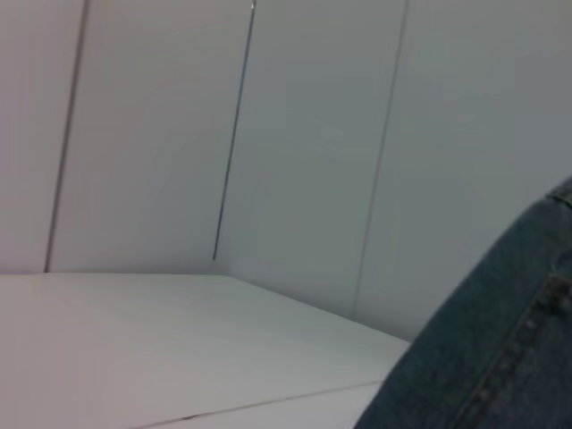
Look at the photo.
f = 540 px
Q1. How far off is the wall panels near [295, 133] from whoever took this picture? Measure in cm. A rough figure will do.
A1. about 109 centimetres

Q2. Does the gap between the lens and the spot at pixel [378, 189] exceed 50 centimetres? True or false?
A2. true

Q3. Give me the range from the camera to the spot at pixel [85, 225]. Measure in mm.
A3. about 980 millimetres

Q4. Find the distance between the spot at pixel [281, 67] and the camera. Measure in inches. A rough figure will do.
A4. about 45 inches

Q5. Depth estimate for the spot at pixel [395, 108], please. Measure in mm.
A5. about 948 millimetres

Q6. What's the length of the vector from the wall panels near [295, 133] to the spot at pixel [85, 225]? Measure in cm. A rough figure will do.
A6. about 44 centimetres

